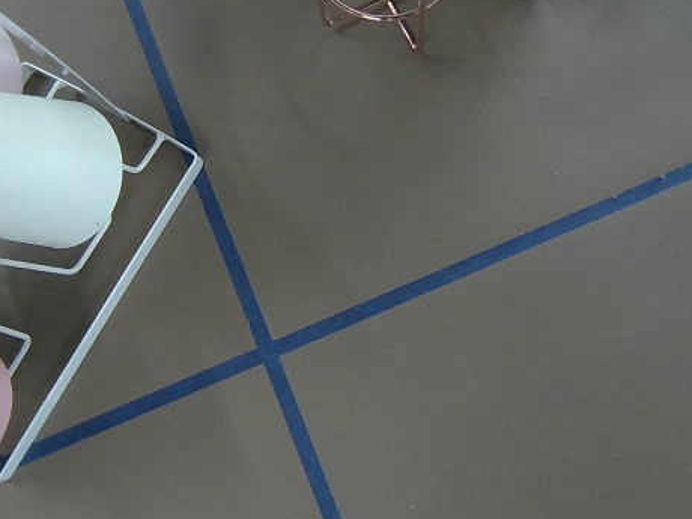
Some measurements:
[INFO] camera-to-point at (x=564, y=254) distance: 422 mm.
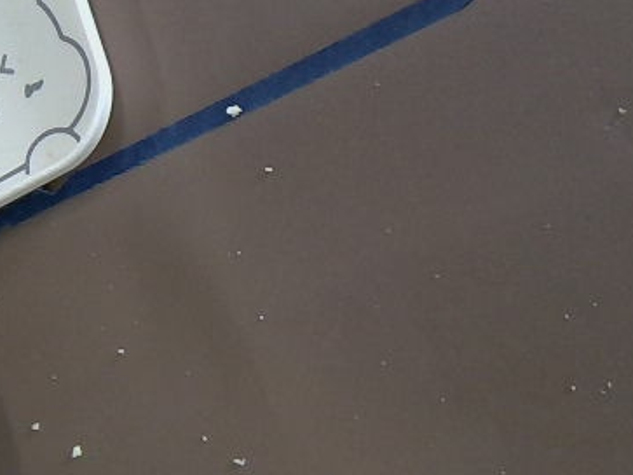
[INFO] camera-to-point at (x=325, y=301) distance: 305 mm.
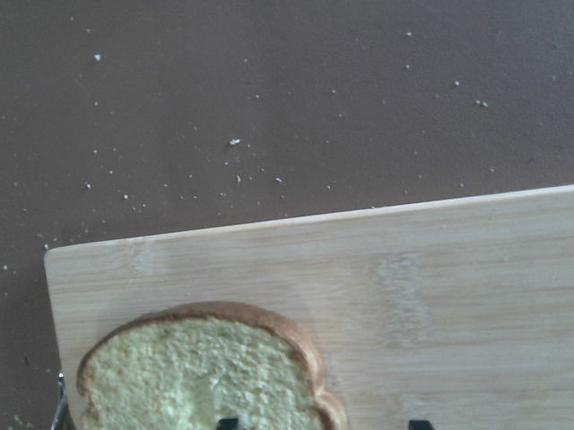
[INFO] camera-to-point at (x=400, y=345) distance: 164 mm.
